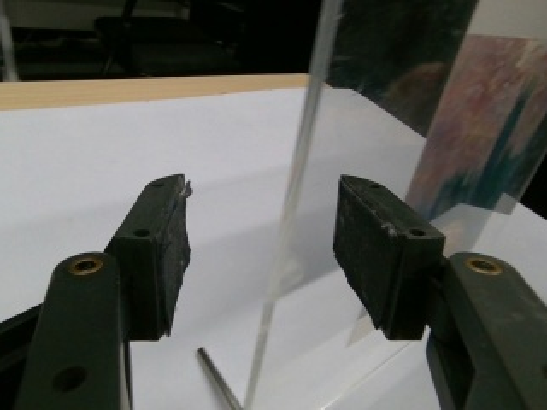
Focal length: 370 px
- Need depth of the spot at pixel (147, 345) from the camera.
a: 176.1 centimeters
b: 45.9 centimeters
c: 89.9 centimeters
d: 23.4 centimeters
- d
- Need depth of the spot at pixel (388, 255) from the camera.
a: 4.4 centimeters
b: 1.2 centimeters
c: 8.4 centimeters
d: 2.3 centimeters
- c
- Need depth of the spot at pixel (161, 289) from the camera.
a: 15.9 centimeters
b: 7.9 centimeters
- b
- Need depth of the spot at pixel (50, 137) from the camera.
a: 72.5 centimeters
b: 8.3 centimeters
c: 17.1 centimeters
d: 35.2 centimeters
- d
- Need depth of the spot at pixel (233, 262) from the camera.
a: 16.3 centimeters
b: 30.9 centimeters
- b
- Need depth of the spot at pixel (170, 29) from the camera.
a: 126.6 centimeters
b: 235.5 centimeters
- a
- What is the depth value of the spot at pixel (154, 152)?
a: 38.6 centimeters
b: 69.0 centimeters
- a
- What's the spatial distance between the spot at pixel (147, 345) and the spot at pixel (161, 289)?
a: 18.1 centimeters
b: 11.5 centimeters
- a
